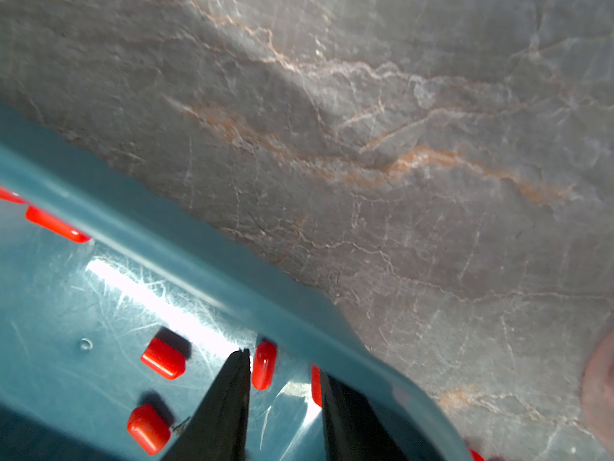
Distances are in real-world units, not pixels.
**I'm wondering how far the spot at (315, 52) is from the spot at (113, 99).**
~80 mm

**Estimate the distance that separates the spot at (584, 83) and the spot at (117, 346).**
~223 mm

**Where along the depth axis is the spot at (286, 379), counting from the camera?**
~119 mm

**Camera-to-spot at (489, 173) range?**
~118 mm

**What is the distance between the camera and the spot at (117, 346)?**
~105 mm

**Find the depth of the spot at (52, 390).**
~105 mm

